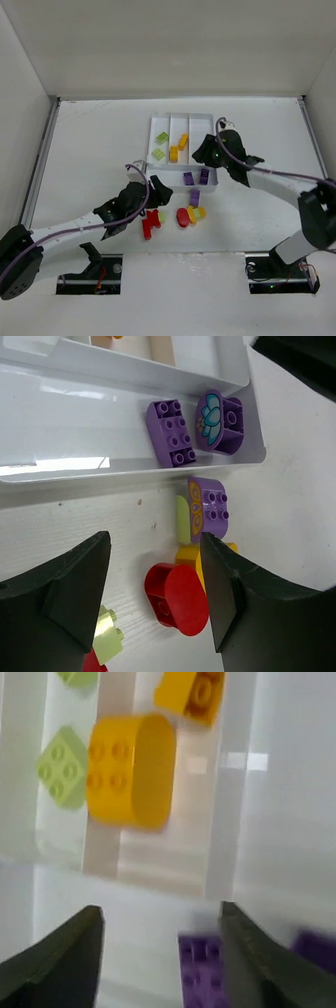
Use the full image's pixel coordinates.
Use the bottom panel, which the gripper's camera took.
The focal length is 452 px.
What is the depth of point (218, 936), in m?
0.229
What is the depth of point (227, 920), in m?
0.131
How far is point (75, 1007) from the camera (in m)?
0.112
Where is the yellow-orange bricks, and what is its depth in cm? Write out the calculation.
Location: (133, 770)
Endpoints: (126, 826), (135, 715)
Apparent size = √((135 - 126)² + (826 - 715)²) = 111 px
Physical size ≈ 5.8 cm
Depth = focal length · physical size / apparent size = 452 · 5.8 / 111 = 23.6 cm
